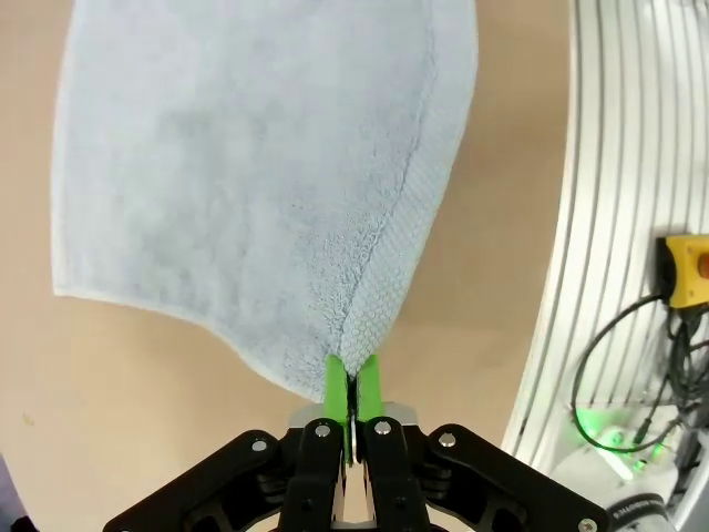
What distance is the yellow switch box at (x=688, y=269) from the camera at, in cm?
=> 32.8cm
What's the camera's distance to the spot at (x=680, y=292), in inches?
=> 13.4in
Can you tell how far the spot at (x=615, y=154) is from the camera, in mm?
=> 367mm
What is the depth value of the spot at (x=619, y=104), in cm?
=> 35.4cm
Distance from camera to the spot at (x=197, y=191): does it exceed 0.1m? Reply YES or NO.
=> YES
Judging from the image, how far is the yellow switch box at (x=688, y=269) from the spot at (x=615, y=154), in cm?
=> 15.2cm
